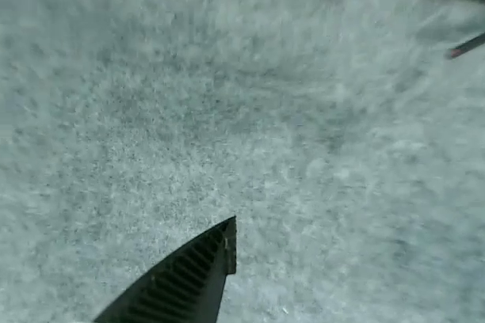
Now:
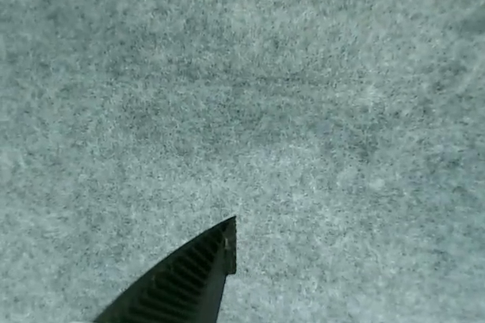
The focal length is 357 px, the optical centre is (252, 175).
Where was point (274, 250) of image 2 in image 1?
[246, 235]
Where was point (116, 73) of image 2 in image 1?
[106, 60]
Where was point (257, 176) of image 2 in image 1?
[233, 162]
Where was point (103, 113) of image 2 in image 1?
[91, 97]
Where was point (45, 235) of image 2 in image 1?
[26, 211]
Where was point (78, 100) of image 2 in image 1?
[69, 83]
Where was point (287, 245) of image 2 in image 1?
[258, 230]
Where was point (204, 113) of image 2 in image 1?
[186, 101]
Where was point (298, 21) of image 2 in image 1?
[275, 23]
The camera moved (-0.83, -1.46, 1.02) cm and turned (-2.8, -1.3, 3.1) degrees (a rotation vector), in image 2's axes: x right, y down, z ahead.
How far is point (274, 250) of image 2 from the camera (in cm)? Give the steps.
Same point in image 1: (246, 235)
Lens distortion: small
Without the rotation = (246, 235) rotated by (2.8, 1.3, -3.1) degrees = (257, 217)
Shift in y = 217 − 250 = -33 px
Pixels from centre = 217 − 175 = 42 px
Depth = (focal length × move down − pixels from centre × move ahead) / shift = (357 × (-1.46) − 42 × 1.02) / (-33) = (-521.22 − 42.84) / (-33) = -564.06 / (-33) = 17.1 cm
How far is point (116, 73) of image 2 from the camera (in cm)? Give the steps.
Same point in image 1: (106, 60)
Lens distortion: small
Without the rotation = (106, 60) rotated by (2.8, 1.3, -3.1) degrees = (107, 50)
Shift in y = 50 − 73 = -23 px
Pixels from centre = 50 − 175 = -125 px
Depth = (focal length × move down − pixels from centre × move ahead) / shift = (357 × (-1.46) − (-125) × 1.02) / (-23) = (-521.22 − (-127.5)) / (-23) = -393.72 / (-23) = 17.1 cm
